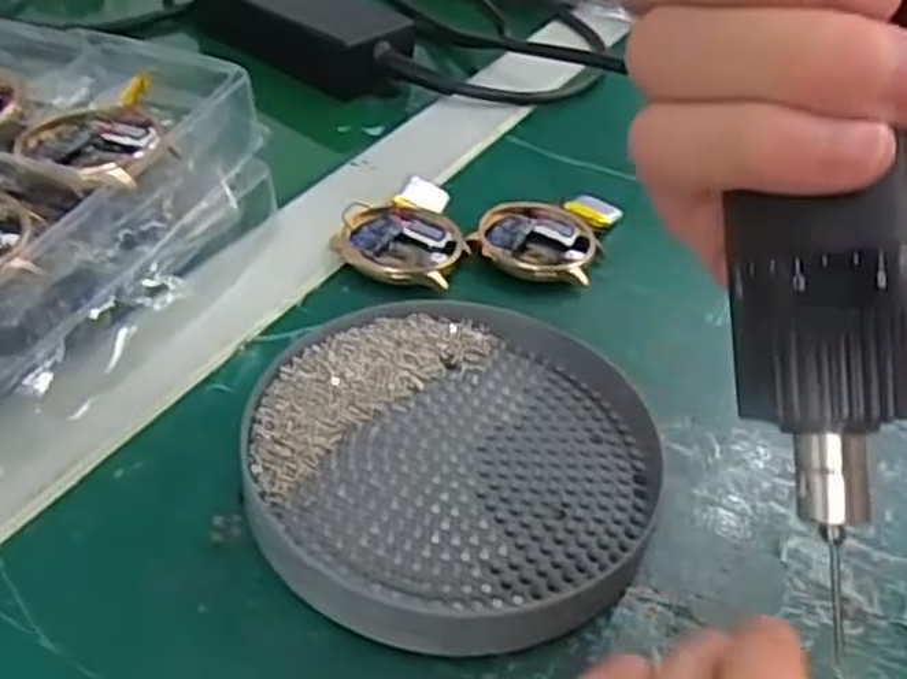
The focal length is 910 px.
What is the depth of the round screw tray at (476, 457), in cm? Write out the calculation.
Edge pixels: (240, 473), (663, 473)
Real size ≈ 11.9 cm
Apparent size = 663 - 240 = 423 px
Distance = focal length · real size / apparent size = 910 · 11.9 / 423 = 25.6 cm
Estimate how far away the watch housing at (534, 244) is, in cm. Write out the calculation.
Edge pixels: (478, 222), (594, 260)
Real size ≈ 4.7 cm
Apparent size = √((594 - 478)² + (260 - 222)²) = 122 px
Distance = focal length · real size / apparent size = 910 · 4.7 / 122 = 35.1 cm
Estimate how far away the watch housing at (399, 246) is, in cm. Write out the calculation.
Edge pixels: (342, 222), (469, 252)
Real size ≈ 4.9 cm
Apparent size = √((469 - 342)² + (252 - 222)²) = 130 px
Distance = focal length · real size / apparent size = 910 · 4.9 / 130 = 34.3 cm
